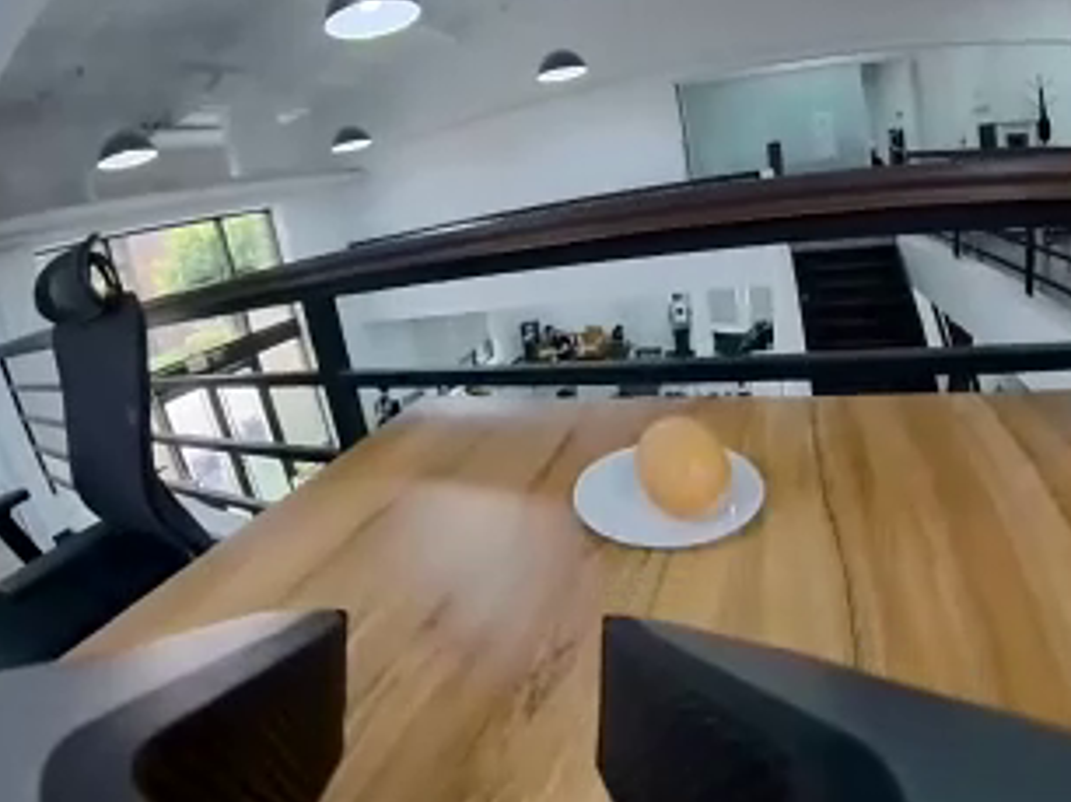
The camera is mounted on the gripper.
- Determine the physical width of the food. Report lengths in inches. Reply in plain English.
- The real width of the food is roughly 3.1 inches.
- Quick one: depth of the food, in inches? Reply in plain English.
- Seen from the camera, the food lies at a depth of 15.0 inches.
